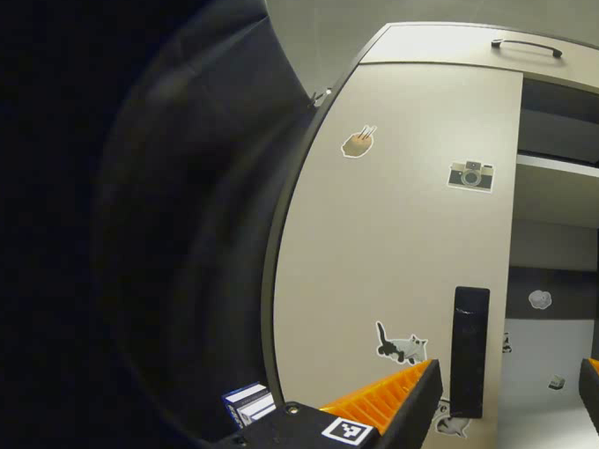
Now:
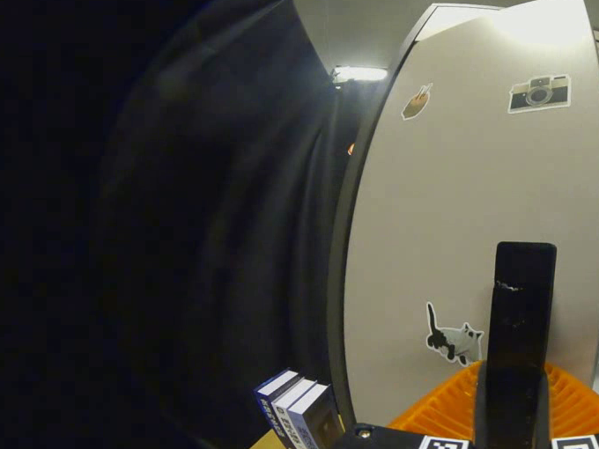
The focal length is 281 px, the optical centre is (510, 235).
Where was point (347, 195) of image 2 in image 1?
[280, 219]
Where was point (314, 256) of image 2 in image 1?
hidden
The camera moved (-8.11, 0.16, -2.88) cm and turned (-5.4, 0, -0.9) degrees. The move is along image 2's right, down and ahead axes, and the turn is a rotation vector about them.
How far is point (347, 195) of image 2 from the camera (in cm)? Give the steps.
Same point in image 1: (280, 219)
Lens distortion: too large to triangulate
Depth: about 26.2 cm
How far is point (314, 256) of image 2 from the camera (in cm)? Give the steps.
Same point in image 1: hidden, so can't triangulate
Depth: about 74.1 cm
